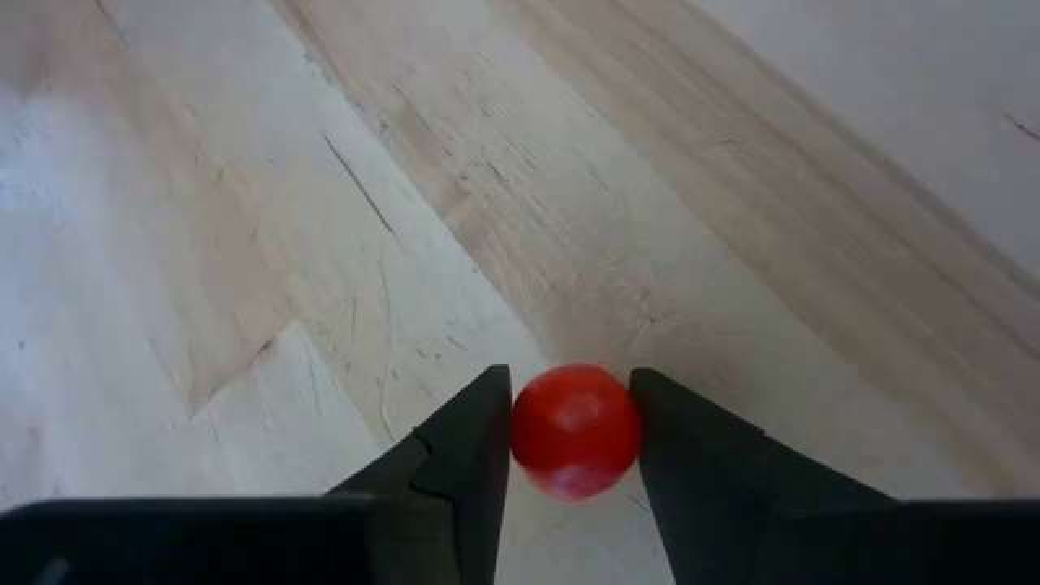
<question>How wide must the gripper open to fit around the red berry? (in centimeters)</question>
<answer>About 2.3 centimetres across.</answer>
